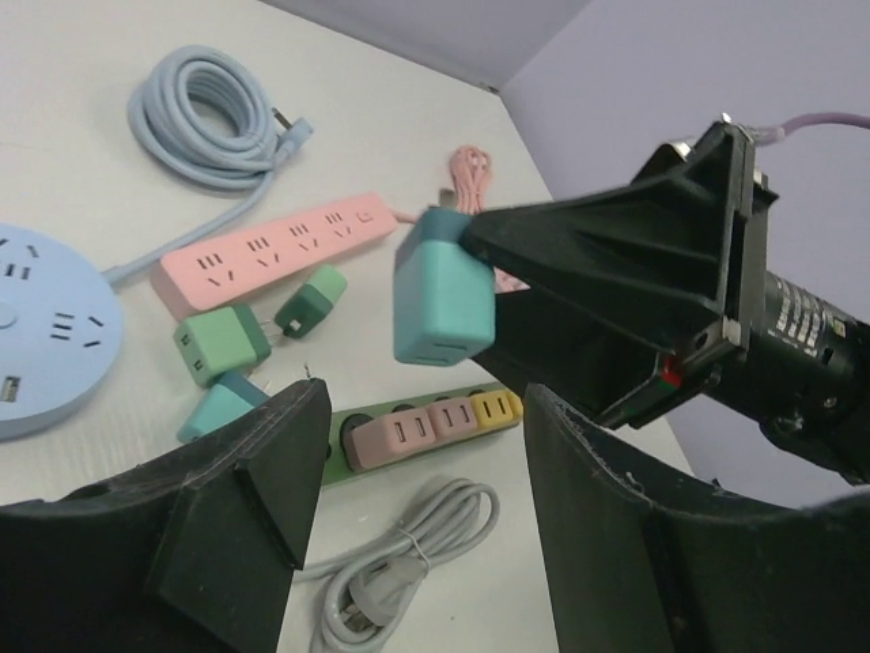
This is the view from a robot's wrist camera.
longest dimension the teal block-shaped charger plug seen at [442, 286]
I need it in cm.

~5.1 cm

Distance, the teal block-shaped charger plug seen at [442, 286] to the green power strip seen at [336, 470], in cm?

~21.2 cm

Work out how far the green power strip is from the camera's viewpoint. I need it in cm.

~33.9 cm

